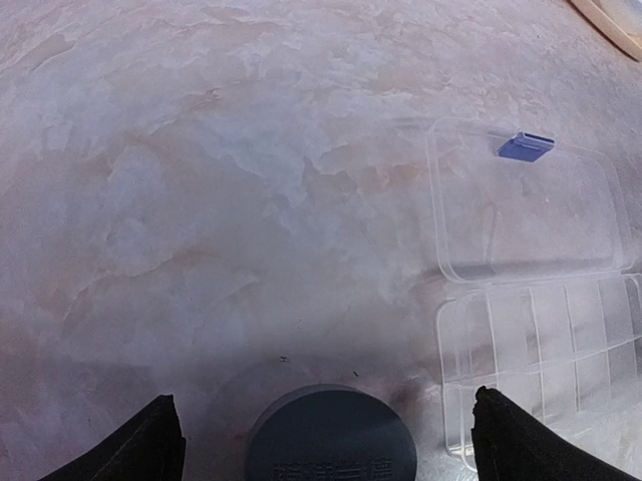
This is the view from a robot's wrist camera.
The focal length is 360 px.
Which lies at a shorter distance from the camera: the spot at pixel 484,353 or the spot at pixel 91,325?
Answer:
the spot at pixel 91,325
What is the Euclidean distance between the spot at pixel 484,353 and the spot at pixel 109,73? No need to be exact.
Answer:
about 22 centimeters
Is the spot at pixel 277,308 set back farther from the camera than the spot at pixel 506,183? Reply YES or NO.
Answer:
NO
Distance of the spot at pixel 91,325 relative to the spot at pixel 506,183? No need to be exact.
Answer:
about 19 centimeters
What's the z-distance of the spot at pixel 109,73 from the camera? No need to be exact.
Answer:
about 14 centimeters
Tell me how far it is between the spot at pixel 277,308 and the spot at pixel 493,364. No need to be exact.
Answer:
about 9 centimeters
Guess how far the spot at pixel 497,295 is from the lens. No need to be exact.
Answer:
about 13 centimeters
So how far away from us is the spot at pixel 493,364 in this picture? No need to be exact.
Answer:
about 12 centimeters
